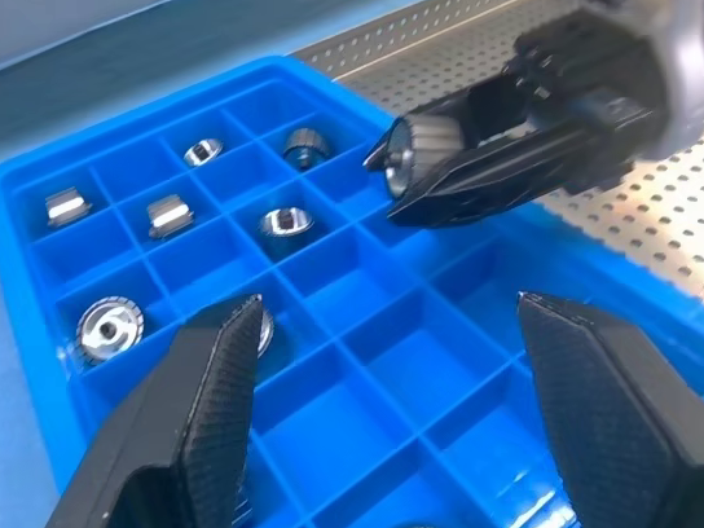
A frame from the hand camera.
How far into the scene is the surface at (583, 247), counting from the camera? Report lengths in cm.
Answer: 23.3 centimetres
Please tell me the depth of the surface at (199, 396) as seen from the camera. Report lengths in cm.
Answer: 6.9 centimetres
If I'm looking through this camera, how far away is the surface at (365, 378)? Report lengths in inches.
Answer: 8.5 inches
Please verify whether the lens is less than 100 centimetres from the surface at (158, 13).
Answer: yes
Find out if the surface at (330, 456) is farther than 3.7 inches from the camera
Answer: yes
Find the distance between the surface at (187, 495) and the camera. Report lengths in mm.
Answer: 63 millimetres
